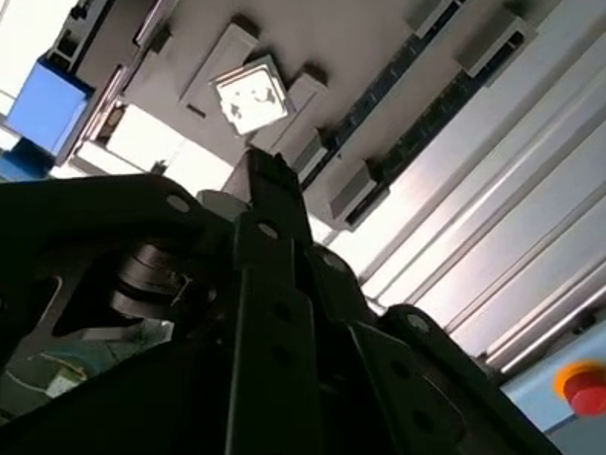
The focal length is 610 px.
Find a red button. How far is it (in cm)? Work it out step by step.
Pixel: (589, 393)
Edges: (580, 374), (600, 413)
Span in pixels = √((600 - 580)² + (413 - 374)²) = 44 px
Physical span ≈ 2.9 cm
Distance from the camera = focal length · physical span / span in pixels = 610 · 2.9 / 44 = 40.2 cm
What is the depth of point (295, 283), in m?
0.120
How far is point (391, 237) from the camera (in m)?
0.404
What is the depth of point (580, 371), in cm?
40.5
